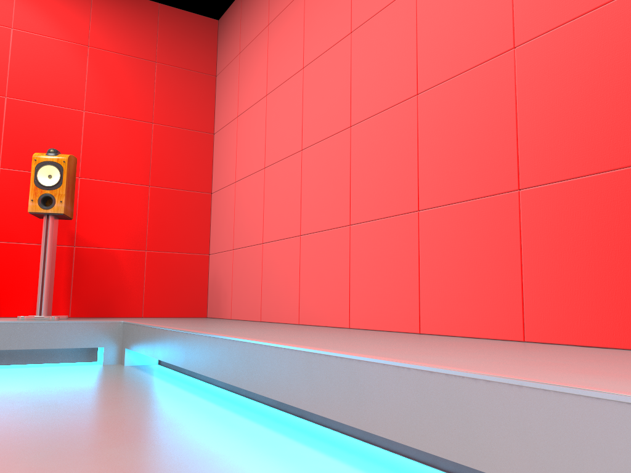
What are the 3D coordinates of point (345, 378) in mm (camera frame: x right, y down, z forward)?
(66, 316, 1215)

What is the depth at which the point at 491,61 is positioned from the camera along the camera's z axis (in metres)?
1.97

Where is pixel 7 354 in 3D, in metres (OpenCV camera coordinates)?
(-1.75, 0.67, 3.10)

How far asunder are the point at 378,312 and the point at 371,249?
0.29 m

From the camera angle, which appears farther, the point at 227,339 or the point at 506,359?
the point at 227,339

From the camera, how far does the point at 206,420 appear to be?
1687 millimetres

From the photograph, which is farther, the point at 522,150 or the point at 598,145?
the point at 522,150

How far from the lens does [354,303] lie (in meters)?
2.59

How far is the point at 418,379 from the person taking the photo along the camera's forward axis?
39.8 inches

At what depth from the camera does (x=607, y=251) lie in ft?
5.07

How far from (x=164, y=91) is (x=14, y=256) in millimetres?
1661

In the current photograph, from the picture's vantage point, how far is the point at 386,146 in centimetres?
247

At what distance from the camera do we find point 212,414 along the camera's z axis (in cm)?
178

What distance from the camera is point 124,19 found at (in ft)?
13.9

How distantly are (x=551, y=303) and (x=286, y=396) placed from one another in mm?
868

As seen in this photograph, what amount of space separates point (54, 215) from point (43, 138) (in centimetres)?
79

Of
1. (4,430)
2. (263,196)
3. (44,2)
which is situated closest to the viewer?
(4,430)

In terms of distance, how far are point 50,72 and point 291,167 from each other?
2015 millimetres

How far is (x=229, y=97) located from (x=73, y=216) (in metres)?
1.46

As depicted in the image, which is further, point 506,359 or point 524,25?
point 524,25

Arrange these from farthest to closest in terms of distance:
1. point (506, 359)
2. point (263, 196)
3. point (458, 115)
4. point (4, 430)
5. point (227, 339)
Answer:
point (263, 196), point (458, 115), point (227, 339), point (4, 430), point (506, 359)

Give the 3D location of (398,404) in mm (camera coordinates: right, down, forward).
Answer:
(161, 325, 1052)

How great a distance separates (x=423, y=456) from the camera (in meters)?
1.27
